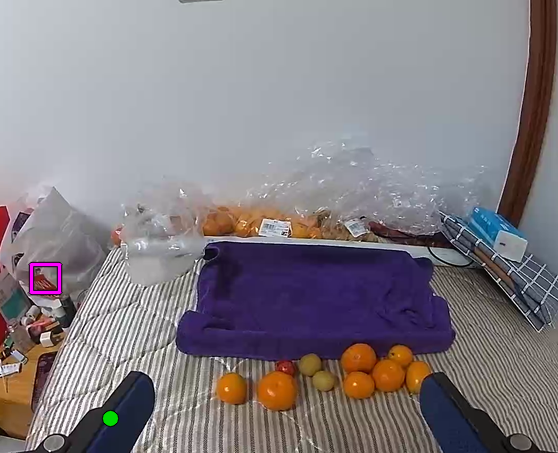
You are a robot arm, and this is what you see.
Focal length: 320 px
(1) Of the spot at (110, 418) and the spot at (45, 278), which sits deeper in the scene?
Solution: spot at (45, 278)
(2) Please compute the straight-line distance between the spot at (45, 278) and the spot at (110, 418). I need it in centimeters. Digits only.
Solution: 62.7
